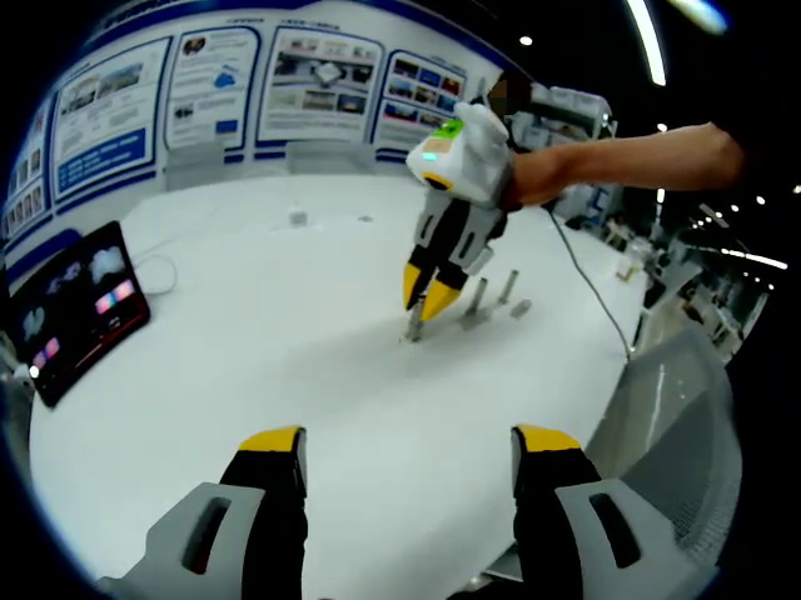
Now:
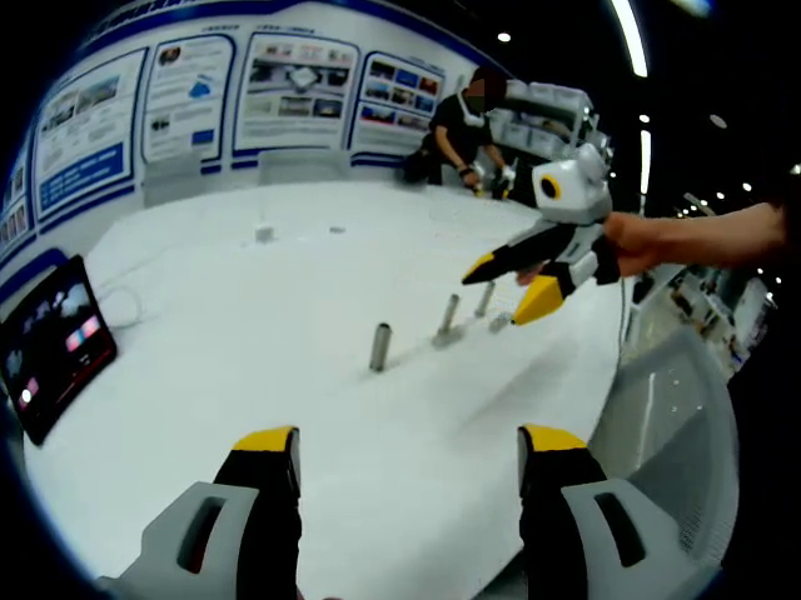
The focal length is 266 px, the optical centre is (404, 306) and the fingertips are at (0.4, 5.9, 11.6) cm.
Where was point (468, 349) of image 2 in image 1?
[491, 332]
